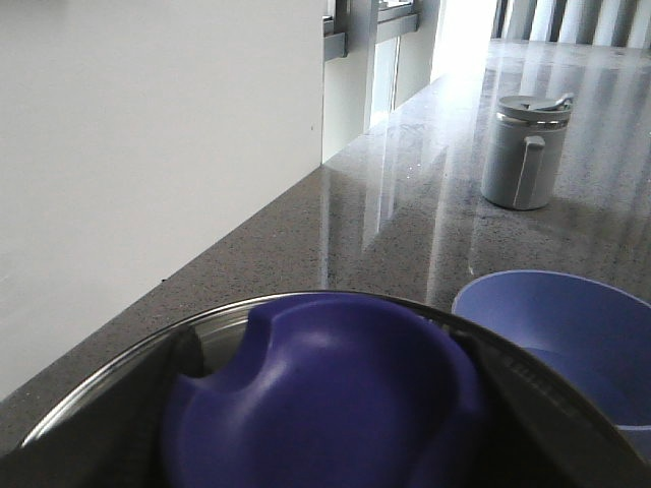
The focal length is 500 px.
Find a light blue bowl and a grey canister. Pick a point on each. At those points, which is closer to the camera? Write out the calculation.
Light blue bowl: at (580, 324), depth ≈ 37.5 cm
Grey canister: at (530, 124), depth ≈ 57.9 cm
Compare the depths: 37.5 < 57.9
Answer: light blue bowl
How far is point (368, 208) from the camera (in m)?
0.62
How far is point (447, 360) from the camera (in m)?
0.10
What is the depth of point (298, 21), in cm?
59.3
